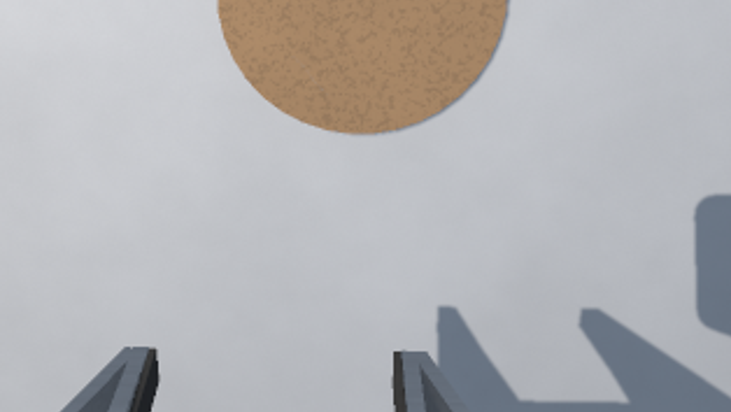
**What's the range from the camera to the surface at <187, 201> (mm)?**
327

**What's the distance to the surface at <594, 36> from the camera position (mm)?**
304

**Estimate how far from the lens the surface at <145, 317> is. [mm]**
350

